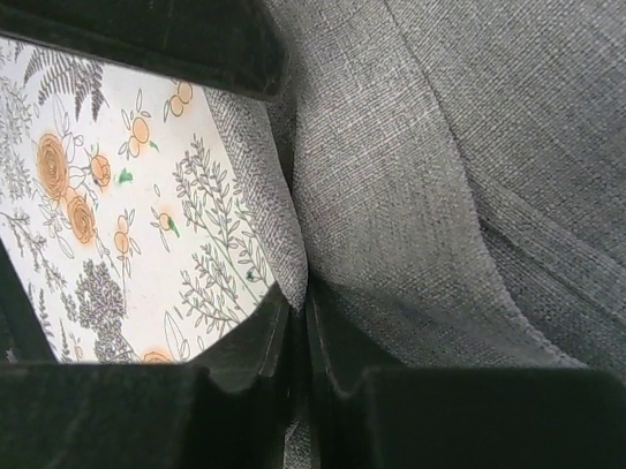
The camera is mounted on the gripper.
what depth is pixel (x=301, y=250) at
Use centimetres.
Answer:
Looks like 13.4 cm.
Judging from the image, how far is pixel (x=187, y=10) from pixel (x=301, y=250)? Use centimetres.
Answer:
The distance is about 7.2 cm.
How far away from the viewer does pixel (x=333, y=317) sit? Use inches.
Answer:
4.4 in from the camera.
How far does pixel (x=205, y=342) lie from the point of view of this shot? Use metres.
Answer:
Somewhere near 0.090 m.
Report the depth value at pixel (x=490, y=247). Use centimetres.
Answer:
Close to 11.3 cm.
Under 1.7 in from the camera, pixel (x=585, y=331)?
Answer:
no
